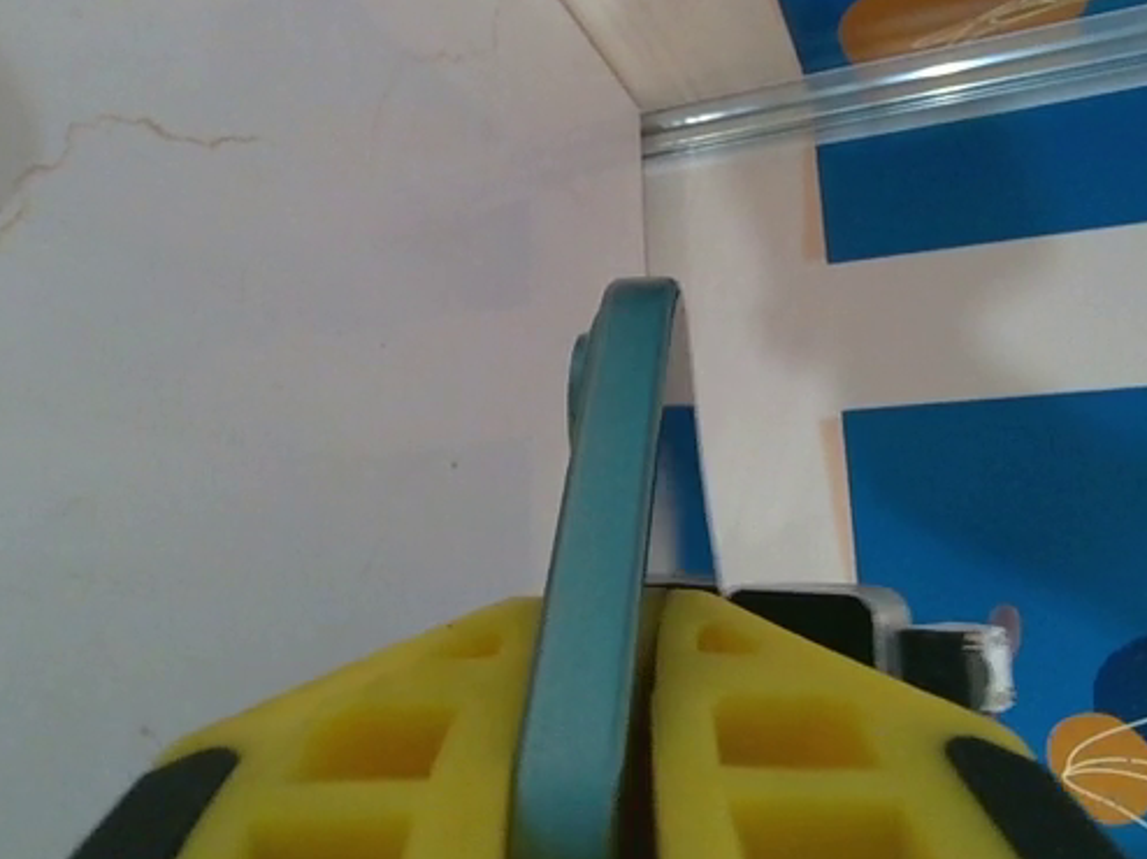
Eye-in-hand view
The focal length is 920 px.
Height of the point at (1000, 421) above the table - 22.7 cm.
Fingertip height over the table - 16.1 cm.
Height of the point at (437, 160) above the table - 0.0 cm.
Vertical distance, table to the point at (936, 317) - 19.6 cm.
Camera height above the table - 19.8 cm.
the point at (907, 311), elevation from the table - 17.7 cm.
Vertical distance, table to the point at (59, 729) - 0.0 cm.
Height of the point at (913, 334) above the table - 17.9 cm.
